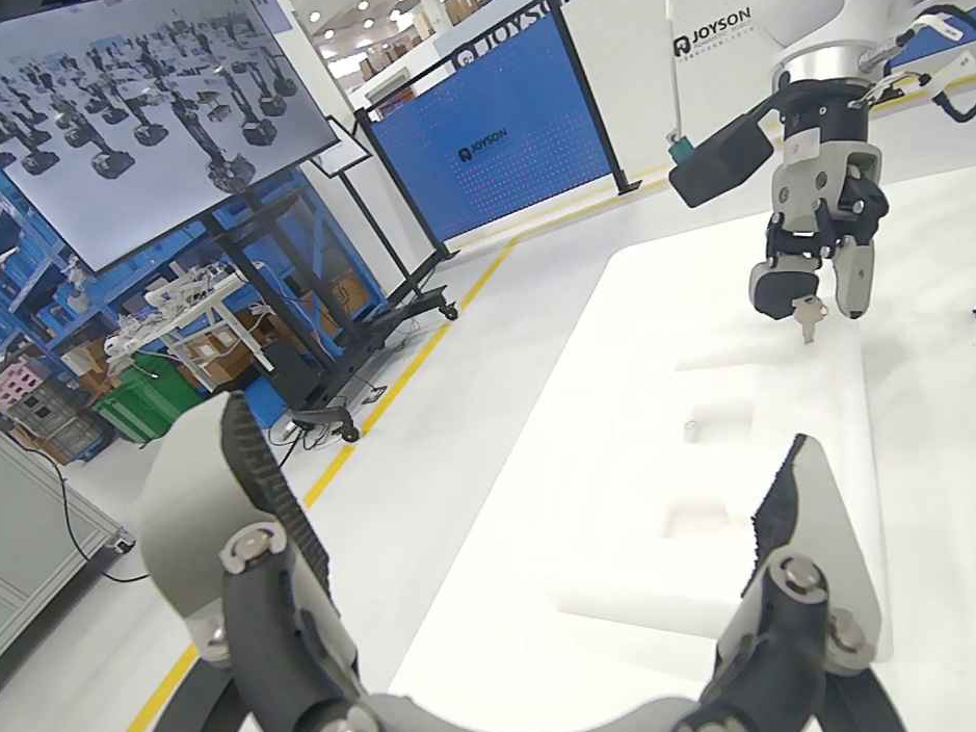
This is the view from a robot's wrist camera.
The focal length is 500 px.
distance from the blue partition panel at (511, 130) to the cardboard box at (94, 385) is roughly 409 cm
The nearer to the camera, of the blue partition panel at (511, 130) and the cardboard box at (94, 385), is the blue partition panel.
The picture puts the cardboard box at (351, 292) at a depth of 314 cm.
